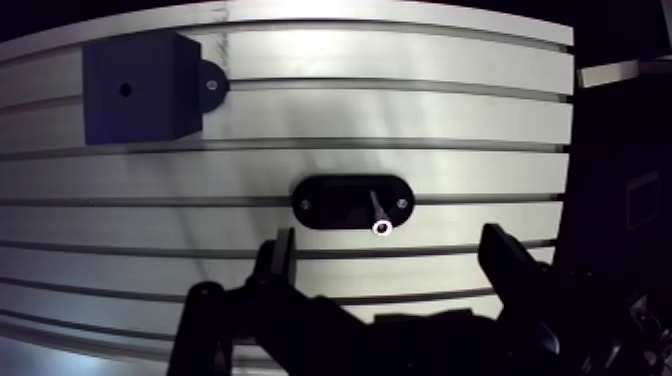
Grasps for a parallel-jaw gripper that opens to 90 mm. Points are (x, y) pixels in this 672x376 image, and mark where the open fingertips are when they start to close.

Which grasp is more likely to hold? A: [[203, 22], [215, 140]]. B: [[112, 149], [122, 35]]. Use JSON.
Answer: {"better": "B", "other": "slips"}

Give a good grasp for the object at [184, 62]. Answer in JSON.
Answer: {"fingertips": [[155, 31], [158, 148]]}

